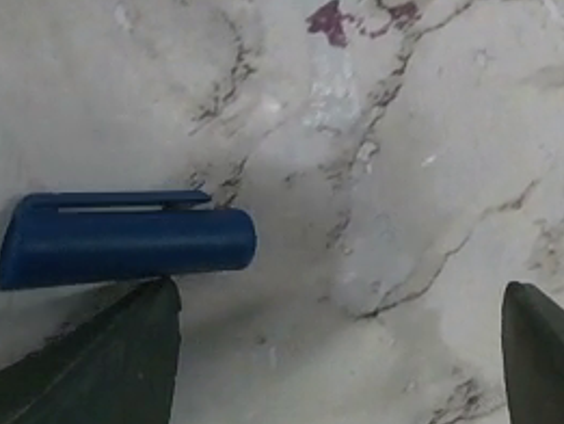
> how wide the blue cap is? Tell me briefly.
The width across the blue cap works out to 0.6 inches.
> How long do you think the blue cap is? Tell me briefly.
Taking its longest dimension, the blue cap measures about 1.6 inches.
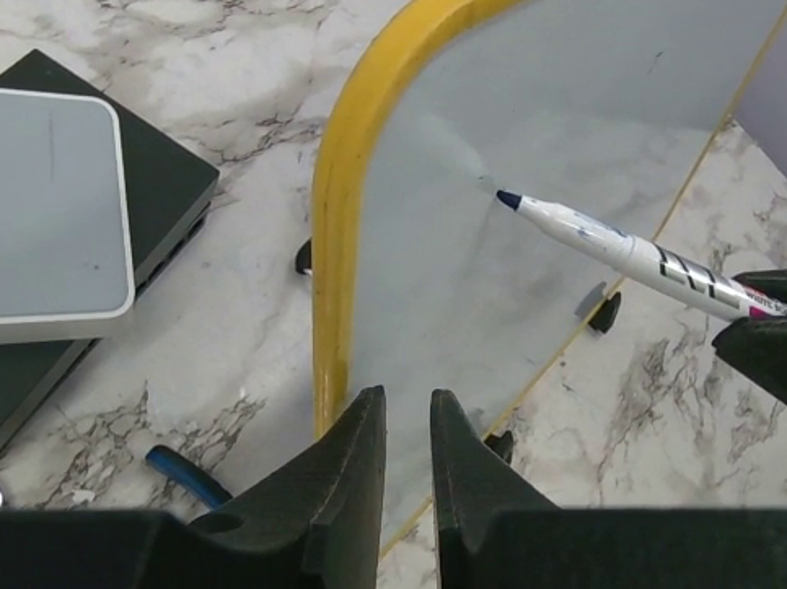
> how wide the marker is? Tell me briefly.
The width across the marker works out to 0.4 inches.
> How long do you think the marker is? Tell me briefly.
Taking its longest dimension, the marker measures about 2.9 inches.
